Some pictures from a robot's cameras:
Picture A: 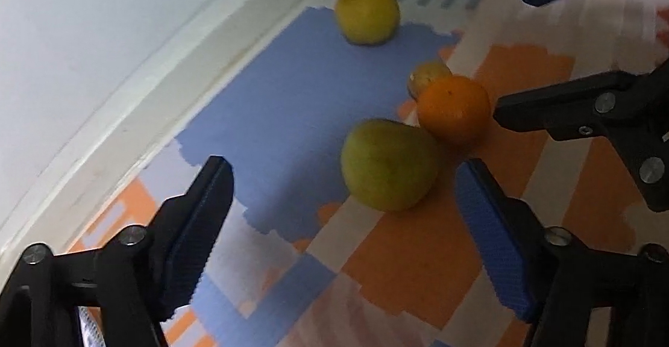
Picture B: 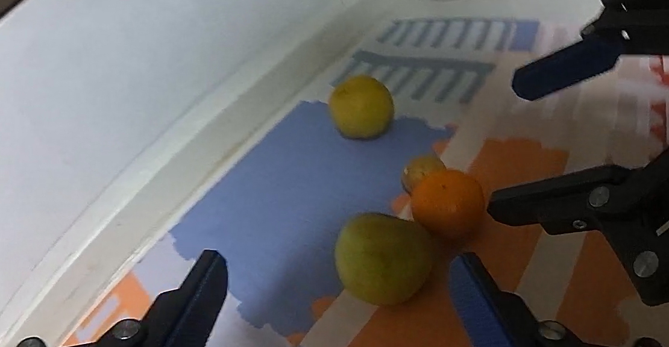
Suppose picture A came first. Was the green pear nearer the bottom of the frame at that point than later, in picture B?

no

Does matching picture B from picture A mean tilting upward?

yes

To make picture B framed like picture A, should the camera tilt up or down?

down

